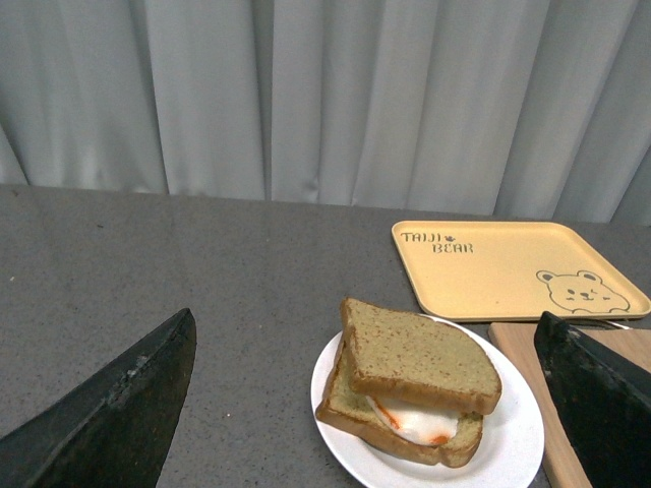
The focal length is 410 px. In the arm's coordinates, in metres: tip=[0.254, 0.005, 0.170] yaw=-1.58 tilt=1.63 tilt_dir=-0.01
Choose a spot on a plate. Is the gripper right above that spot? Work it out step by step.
Plate: pixel (507, 458)
Spot straight below the gripper: below the image
Offset right in the image ≈ 0.144 m
Offset up in the image ≈ 0.132 m
Image right, in the arm's axes = (cos(yaw), sin(yaw)) = (cos(-1.58), sin(-1.58)) = (-0.009, -1.000)
Image up, in the arm's axes = (-sin(yaw), cos(yaw)) = (1.000, -0.009)
Move = offset right × image right + offset up × image up = 0.144 × (-0.009, -1.000) + 0.132 × (1.000, -0.009) = (0.131, -0.145) m
Target = tip + move = (0.254, 0.005) + (0.131, -0.145) = (0.385, -0.140) m
Distance to move = √(0.131² + (-0.145)²) = 0.195 m
Lined up (within 0.02 m)? 0.195 ≥ 0.02, so no
